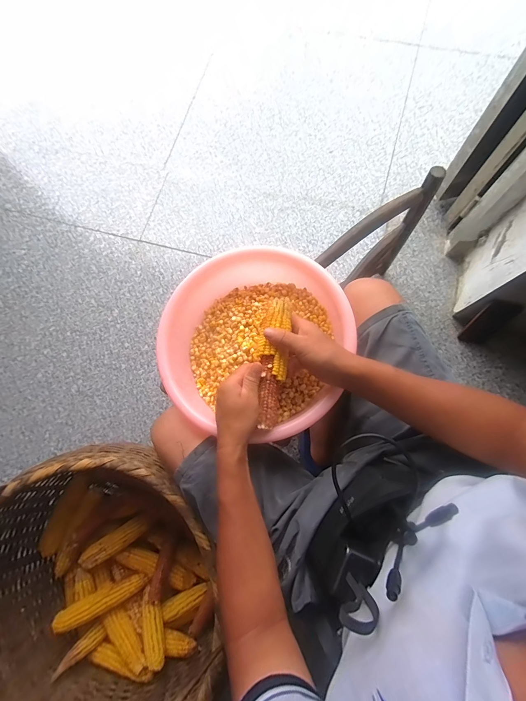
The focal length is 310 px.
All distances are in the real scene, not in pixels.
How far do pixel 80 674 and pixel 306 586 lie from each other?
63.7cm

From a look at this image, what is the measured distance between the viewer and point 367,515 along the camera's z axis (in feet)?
1.305

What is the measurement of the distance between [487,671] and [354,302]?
45.3cm

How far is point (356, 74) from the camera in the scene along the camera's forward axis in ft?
3.777

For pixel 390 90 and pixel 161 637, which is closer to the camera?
pixel 161 637

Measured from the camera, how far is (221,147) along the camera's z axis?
1.135 m

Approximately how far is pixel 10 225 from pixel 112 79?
2.367 feet

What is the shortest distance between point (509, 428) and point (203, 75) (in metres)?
1.500

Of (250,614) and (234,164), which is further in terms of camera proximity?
(234,164)

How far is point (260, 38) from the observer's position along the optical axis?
120.4 centimetres

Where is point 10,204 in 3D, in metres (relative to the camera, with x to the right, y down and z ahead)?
(-0.918, -0.531, 1.133)

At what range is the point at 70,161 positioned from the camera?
45.47 inches

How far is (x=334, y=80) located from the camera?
3.755 ft

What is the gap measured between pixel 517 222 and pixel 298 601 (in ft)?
2.904

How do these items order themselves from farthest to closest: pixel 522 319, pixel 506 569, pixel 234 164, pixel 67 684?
1. pixel 234 164
2. pixel 522 319
3. pixel 67 684
4. pixel 506 569

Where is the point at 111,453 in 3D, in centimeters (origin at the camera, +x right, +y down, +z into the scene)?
(-28.5, 19.3, 58.8)

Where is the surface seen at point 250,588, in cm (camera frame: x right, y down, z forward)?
(-1.5, 27.5, 36.1)

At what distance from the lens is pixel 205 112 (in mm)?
1166

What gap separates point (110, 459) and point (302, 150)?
44.68 inches

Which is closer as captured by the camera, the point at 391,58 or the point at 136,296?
the point at 136,296

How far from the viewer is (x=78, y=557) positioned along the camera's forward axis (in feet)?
2.351

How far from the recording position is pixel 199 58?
120.0 cm

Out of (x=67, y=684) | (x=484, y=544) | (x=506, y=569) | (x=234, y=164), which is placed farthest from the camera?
(x=234, y=164)
